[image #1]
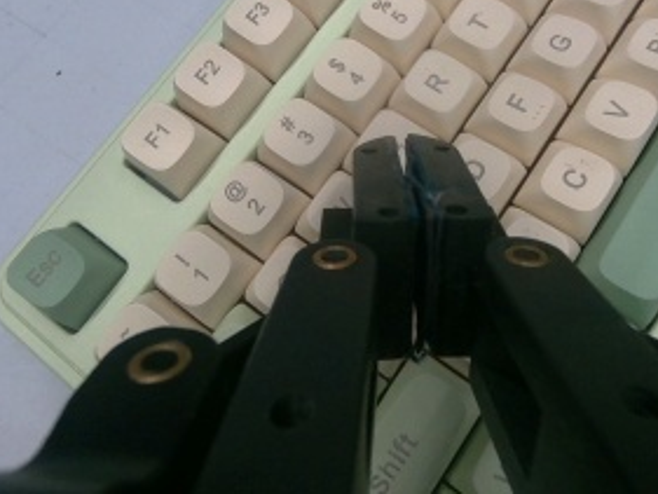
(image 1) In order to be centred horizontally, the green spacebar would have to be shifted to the left.
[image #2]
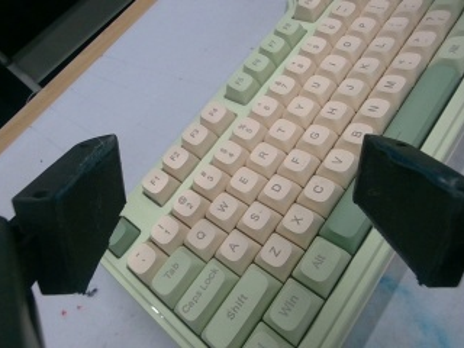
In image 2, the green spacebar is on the right.
